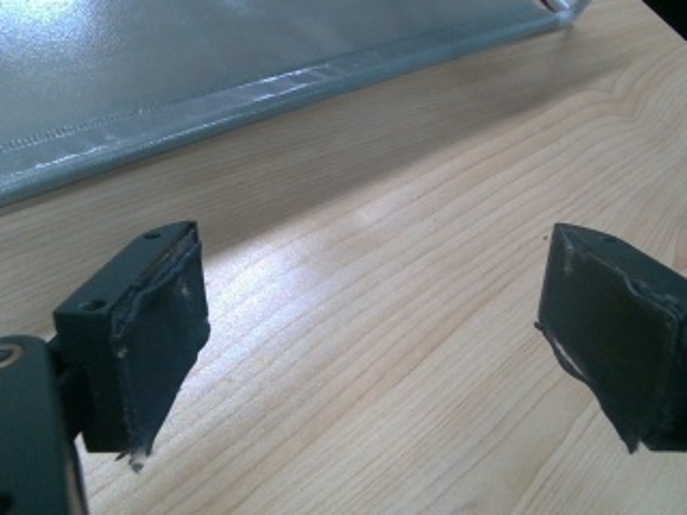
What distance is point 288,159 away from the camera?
232 millimetres

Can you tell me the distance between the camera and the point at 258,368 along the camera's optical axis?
0.179 m

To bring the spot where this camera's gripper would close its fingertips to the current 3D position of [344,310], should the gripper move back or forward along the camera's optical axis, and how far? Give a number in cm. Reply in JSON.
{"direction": "forward", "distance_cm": 9.5}

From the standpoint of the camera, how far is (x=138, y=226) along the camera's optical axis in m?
0.190

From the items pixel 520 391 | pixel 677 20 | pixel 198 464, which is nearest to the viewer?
pixel 198 464

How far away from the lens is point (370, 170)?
24.5 centimetres

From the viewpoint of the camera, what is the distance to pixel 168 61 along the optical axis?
0.233m

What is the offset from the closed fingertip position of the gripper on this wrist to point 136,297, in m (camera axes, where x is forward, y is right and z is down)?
(-0.031, -0.039, 0.011)

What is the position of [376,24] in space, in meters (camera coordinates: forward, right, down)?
(0.304, 0.022, -0.152)

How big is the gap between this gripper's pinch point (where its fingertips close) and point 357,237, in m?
0.115

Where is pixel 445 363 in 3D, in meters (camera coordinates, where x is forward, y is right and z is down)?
(0.206, 0.045, 0.047)

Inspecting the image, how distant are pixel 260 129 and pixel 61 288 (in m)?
0.117

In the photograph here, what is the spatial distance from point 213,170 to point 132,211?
0.041 m

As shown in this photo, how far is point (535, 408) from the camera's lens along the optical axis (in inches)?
8.27

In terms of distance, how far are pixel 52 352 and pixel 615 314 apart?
0.308 ft

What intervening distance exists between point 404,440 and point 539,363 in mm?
83

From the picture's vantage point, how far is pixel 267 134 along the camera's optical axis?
0.769 feet

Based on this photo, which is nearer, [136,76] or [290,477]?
[290,477]

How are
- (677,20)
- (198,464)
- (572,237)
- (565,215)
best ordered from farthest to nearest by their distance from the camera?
(677,20), (565,215), (198,464), (572,237)

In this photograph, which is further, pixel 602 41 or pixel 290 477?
pixel 602 41

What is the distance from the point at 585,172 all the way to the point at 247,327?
0.247 meters

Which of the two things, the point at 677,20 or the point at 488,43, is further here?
the point at 677,20

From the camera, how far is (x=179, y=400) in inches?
6.49

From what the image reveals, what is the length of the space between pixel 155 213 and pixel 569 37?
1.225ft

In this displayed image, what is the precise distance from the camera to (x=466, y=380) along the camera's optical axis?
0.205m

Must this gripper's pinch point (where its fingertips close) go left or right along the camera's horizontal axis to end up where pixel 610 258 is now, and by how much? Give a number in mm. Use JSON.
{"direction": "right", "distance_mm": 44}

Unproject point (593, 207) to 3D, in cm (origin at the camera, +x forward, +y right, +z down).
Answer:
(29.3, 15.9, -3.2)
